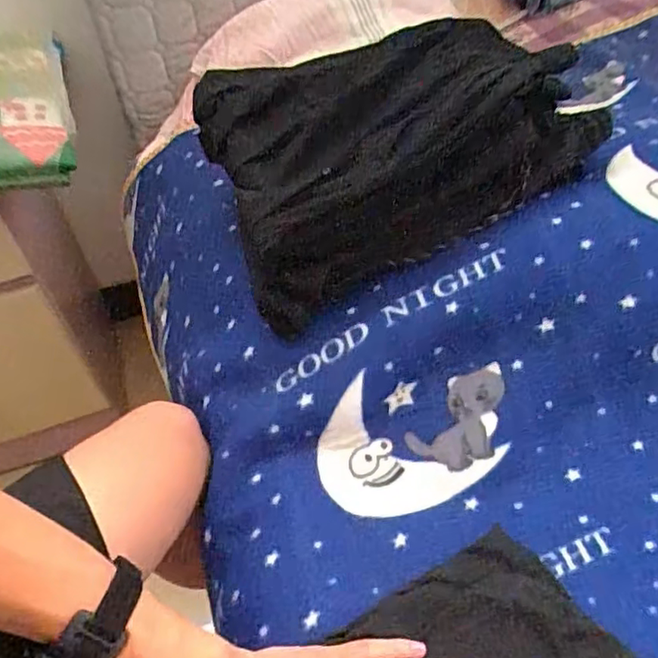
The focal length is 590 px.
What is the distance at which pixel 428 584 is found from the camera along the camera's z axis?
0.443 meters

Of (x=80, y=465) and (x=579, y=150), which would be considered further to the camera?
(x=579, y=150)

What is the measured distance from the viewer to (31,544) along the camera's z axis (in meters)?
0.363

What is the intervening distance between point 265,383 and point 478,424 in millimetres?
205

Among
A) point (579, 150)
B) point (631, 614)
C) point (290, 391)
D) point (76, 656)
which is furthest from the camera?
point (579, 150)

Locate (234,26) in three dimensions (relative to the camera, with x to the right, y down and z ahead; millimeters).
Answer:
(-167, -536, 1046)

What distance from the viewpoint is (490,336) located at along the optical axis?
55.4 centimetres

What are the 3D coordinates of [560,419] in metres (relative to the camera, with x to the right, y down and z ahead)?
(0.213, 0.084, 0.542)

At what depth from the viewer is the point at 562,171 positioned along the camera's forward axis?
0.615 m

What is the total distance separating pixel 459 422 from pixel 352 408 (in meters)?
0.099

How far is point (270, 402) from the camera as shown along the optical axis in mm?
562

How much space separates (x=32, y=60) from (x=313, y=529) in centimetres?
85.4

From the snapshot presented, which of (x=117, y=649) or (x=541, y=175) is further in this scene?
(x=541, y=175)

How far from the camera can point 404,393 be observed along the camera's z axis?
555 mm

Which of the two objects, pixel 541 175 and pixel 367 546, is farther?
pixel 541 175

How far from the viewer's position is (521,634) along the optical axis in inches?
16.14

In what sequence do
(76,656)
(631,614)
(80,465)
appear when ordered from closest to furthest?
(76,656)
(631,614)
(80,465)

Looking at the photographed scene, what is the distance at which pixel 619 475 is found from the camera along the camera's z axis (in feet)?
1.701

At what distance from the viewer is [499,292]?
55.7cm

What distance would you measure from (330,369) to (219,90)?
36.6 centimetres

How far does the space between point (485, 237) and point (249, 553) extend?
0.367 m

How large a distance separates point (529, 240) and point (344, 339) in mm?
202

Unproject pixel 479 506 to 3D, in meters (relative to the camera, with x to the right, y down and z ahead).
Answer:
(0.129, 0.152, 0.503)
